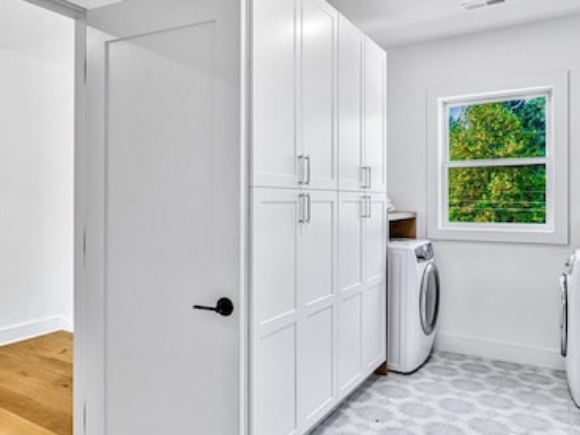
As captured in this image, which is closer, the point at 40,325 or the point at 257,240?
the point at 257,240

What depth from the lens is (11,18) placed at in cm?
330

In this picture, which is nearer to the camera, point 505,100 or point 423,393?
point 423,393

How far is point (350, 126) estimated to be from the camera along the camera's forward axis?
298 cm

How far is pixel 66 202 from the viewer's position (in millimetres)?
4682

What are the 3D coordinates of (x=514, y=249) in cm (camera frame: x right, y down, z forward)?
(173, 25, 404)

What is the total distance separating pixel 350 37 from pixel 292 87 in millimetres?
927

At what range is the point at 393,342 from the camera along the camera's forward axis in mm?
3706

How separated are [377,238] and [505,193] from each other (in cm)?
136

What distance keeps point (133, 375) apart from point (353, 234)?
5.27 ft

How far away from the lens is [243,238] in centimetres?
179

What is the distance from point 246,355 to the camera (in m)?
1.99

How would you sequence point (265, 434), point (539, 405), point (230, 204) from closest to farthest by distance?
point (230, 204)
point (265, 434)
point (539, 405)

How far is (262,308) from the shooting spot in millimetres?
2062

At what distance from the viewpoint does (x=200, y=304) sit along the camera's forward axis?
1.78 m

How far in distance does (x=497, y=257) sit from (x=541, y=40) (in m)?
1.69

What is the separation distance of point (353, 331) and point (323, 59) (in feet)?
5.31

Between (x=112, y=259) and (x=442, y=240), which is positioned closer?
(x=112, y=259)

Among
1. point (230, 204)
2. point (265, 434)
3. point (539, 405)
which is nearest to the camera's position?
point (230, 204)

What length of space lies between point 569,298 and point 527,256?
0.85 meters

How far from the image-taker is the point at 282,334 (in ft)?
7.33

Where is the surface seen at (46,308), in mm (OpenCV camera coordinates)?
(-2327, 864, 4482)

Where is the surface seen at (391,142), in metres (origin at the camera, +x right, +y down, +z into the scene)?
(0.87, -0.66, 4.41)
